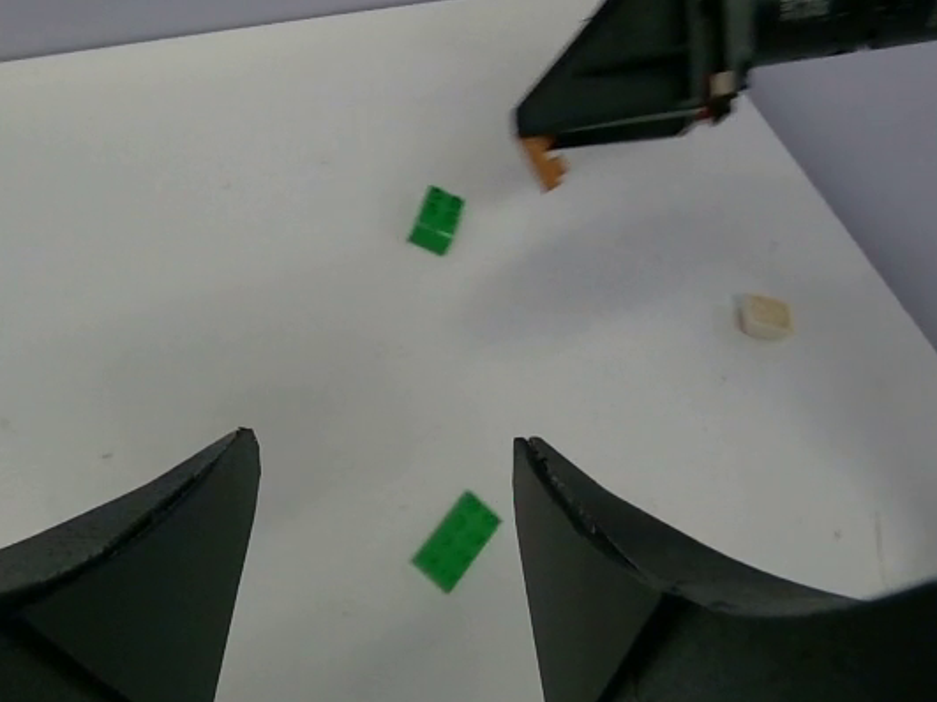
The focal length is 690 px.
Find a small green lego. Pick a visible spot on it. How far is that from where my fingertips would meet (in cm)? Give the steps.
Where the fingertips would meet: pixel (383, 446), depth ≈ 14.9 cm
Small green lego: pixel (445, 554), depth ≈ 45.2 cm
Forward = object depth - fingertip depth = 45.2 - 14.9 = 30.3 cm
Right of the fingertips ≈ 2.9 cm
Down from the fingertips ≈ 10.7 cm
Total distance = √(forward² + right² + down²) = √(30.3² + 2.9² + 10.7²) = 32.3 cm
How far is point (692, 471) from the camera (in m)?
0.550
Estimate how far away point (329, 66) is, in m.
0.594
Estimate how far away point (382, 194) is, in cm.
55.8
